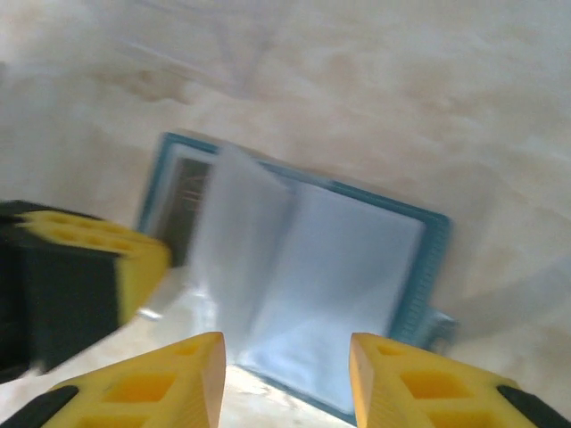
nearer the camera, the surface at (184, 136) or the surface at (107, 295):
The surface at (107, 295)
the surface at (45, 252) / the surface at (19, 61) distance:
209 millimetres
closer: the surface at (176, 112) or the surface at (19, 61):
The surface at (176, 112)
depth of the surface at (45, 252):
126 millimetres
